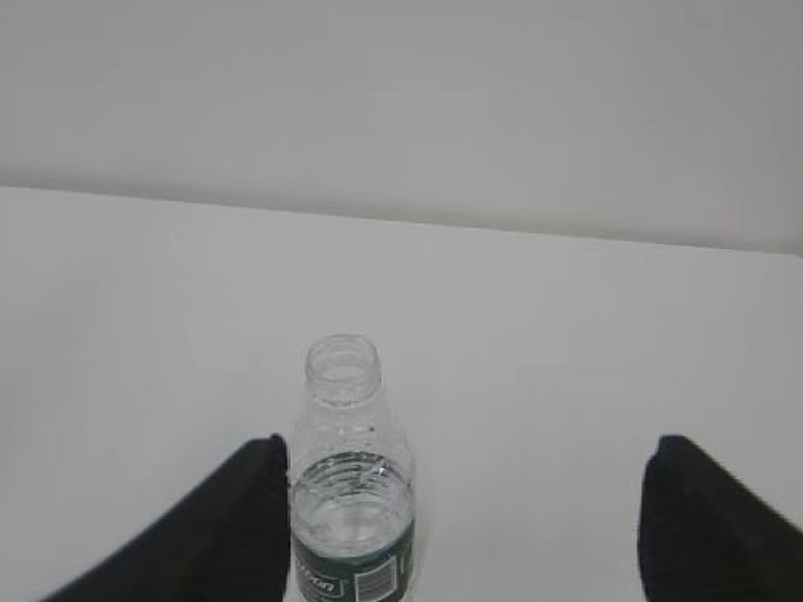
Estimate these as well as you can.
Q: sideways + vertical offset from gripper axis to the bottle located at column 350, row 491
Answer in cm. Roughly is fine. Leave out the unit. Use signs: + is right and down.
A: -4, 14
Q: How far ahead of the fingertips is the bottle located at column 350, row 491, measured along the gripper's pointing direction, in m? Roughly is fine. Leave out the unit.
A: 0.17
